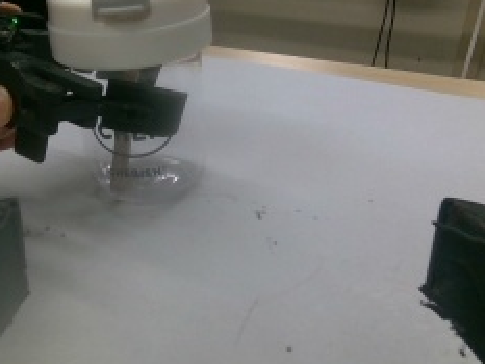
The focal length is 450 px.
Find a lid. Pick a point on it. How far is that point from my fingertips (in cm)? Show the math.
Where the fingertips would meet: pixel (220, 221), depth: about 11.2 cm
Lid: pixel (128, 21), depth: about 20.0 cm
Forward = object depth - fingertip depth = 20.0 - 11.2 = 8.8 cm
Right of the fingertips: about -3.4 cm
Down from the fingertips: about -8.2 cm
Distance = sqrt(forward^2 + right^2 + down^2) = sqrt(8.8^2 + (-3.4)^2 + (-8.2)^2) = 12.5 cm
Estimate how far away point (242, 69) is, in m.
0.446
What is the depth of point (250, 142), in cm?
31.9
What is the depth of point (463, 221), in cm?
8.5
